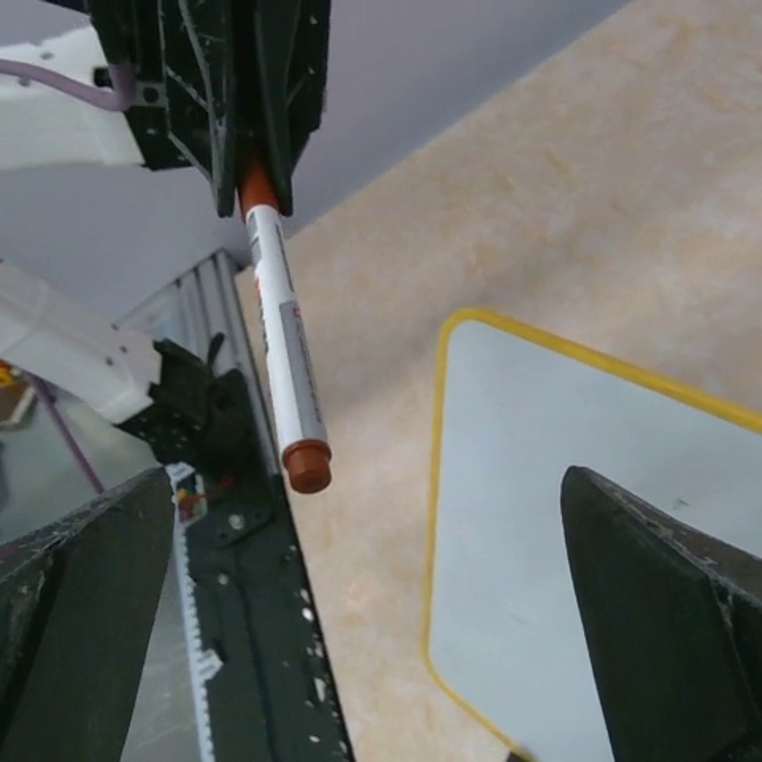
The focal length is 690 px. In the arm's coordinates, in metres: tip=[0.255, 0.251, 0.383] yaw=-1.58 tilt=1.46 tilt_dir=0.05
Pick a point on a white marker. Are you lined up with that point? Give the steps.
White marker: at (284, 342)
Going straight down, the gripper lands at: (369, 480)
Offset right in the image ≈ -0.013 m
Offset up in the image ≈ 0.031 m
Image right, in the arm's axes = (cos(yaw), sin(yaw)) = (cos(-1.58), sin(-1.58)) = (-0.009, -1.000)
Image up, in the arm's axes = (-sin(yaw), cos(yaw)) = (1.000, -0.009)
Move = offset right × image right + offset up × image up = -0.013 × (-0.009, -1.000) + 0.031 × (1.000, -0.009) = (0.031, 0.013) m
Target = tip + move = (0.255, 0.251) + (0.031, 0.013) = (0.286, 0.264) m
Distance to move = √(0.031² + 0.013²) = 0.034 m
Lined up (within 0.02 m)? 0.034 ≥ 0.02, so no
